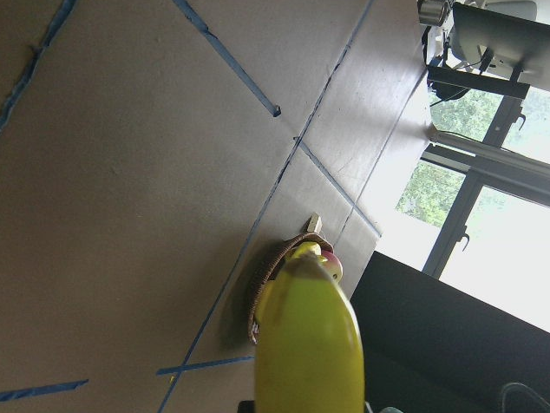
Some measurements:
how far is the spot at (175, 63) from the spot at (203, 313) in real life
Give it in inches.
Around 14.5 inches, point to point.
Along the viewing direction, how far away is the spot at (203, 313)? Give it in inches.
Around 23.8 inches.
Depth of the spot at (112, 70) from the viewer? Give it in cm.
Approximately 33.6 centimetres.
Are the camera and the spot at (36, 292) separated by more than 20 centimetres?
Yes
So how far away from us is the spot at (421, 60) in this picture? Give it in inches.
38.9 inches.
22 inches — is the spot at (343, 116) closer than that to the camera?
No
